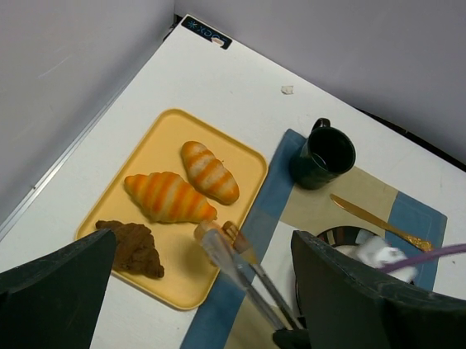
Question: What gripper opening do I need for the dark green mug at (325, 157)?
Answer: 80 millimeters.

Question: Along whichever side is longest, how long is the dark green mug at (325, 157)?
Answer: 116 millimeters.

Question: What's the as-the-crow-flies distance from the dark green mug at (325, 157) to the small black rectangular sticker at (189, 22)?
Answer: 405 millimeters.

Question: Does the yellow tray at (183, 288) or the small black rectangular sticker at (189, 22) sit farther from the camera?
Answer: The small black rectangular sticker.

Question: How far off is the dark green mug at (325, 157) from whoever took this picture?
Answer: 601 millimeters.

